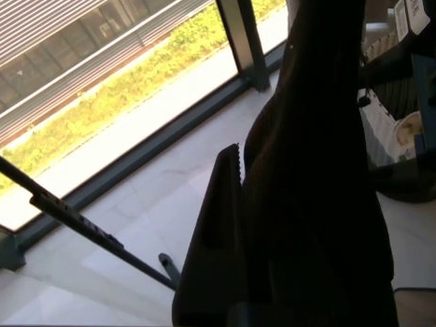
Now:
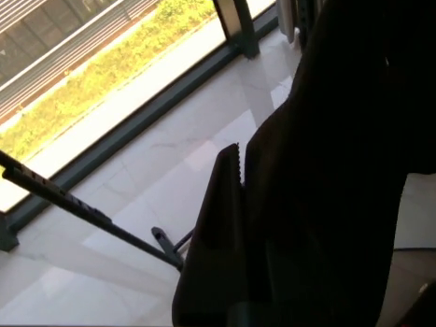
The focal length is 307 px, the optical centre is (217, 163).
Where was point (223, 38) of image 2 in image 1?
[235, 71]
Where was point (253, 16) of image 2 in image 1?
[265, 51]
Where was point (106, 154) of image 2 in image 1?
[117, 178]
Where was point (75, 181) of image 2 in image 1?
[85, 203]
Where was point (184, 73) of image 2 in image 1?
[196, 102]
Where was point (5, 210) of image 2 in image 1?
[14, 229]
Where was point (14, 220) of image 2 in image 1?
[23, 239]
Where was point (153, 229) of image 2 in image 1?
[160, 255]
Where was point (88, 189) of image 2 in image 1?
[97, 211]
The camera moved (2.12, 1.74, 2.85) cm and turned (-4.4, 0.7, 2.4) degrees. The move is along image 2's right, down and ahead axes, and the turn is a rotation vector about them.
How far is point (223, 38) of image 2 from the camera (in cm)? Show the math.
Match in image 1: (235, 71)
Lens distortion: small
With the camera's turn undone = (235, 71) rotated by (4.4, -0.7, -2.4) degrees = (227, 44)
Shift in y = 44 - 38 = 6 px, too small to triangulate
Estimated depth ~ 133.3 cm
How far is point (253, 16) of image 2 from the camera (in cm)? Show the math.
Match in image 1: (265, 51)
Lens distortion: small
With the camera's turn undone = (265, 51) rotated by (4.4, -0.7, -2.4) degrees = (257, 22)
Shift in y = 22 - 16 = 6 px, too small to triangulate
Estimated depth ~ 134.9 cm
